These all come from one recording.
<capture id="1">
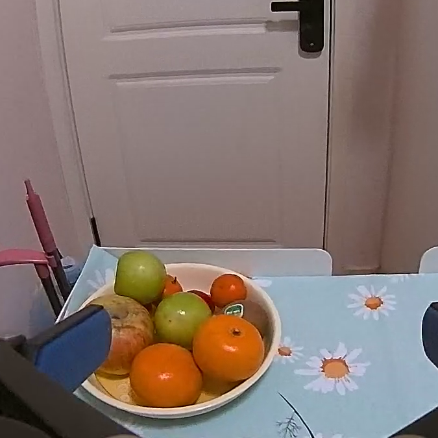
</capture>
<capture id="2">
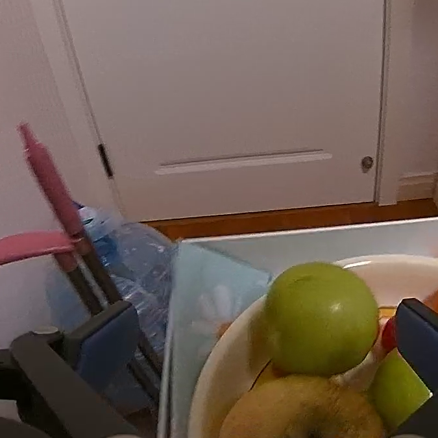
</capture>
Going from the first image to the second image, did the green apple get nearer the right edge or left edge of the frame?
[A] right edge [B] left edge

[A]

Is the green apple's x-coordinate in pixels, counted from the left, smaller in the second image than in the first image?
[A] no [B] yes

[A]

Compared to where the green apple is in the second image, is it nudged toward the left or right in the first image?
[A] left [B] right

[A]

